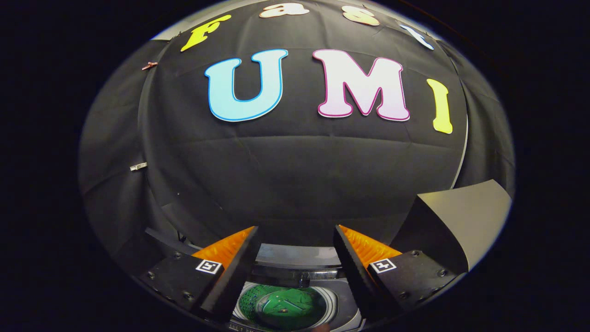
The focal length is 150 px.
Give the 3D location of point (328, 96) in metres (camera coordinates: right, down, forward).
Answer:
(0.093, -0.278, 0.418)

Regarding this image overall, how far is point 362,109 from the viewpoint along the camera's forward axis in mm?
429

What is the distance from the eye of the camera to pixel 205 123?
454 mm

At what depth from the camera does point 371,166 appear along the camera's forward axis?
51.0 cm

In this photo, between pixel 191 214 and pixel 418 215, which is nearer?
pixel 418 215

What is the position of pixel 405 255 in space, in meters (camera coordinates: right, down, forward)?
(0.072, 0.064, 0.067)

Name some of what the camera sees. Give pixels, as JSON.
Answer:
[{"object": "dark grey raised panel", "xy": [466, 216]}, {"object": "washing machine", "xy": [299, 257]}, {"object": "green garment", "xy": [286, 306]}]

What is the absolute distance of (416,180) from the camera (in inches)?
20.67

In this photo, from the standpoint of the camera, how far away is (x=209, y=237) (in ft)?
2.371

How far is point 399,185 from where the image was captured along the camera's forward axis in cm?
53.6

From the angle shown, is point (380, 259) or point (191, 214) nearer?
point (380, 259)

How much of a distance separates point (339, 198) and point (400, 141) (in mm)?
349

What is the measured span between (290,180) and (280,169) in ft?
0.194

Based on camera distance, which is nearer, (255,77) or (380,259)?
(380,259)

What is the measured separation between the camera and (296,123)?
459 mm

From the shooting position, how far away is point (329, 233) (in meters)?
0.645

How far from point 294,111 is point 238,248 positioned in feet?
1.477

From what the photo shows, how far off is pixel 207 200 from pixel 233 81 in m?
0.585
